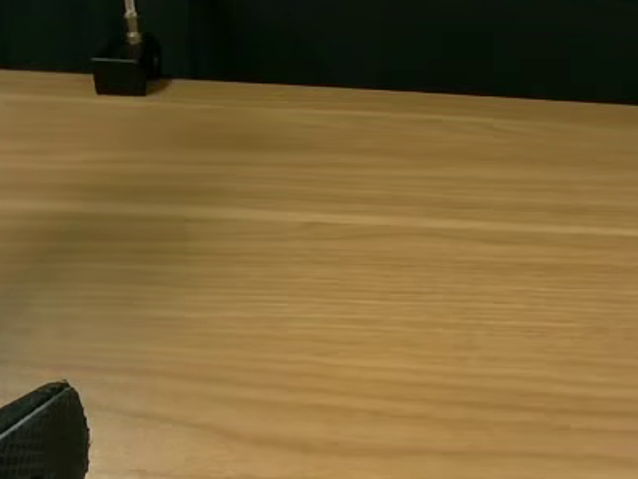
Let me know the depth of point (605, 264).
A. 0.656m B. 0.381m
B.
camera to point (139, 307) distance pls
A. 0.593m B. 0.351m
B.
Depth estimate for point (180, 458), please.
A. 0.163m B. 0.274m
B.
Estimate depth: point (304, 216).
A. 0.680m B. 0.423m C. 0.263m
B.
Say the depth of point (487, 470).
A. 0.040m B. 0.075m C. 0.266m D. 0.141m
C.
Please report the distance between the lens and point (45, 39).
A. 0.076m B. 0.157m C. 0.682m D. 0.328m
C.
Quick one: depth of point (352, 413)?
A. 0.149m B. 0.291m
B.
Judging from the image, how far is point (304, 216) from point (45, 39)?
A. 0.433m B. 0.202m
A.
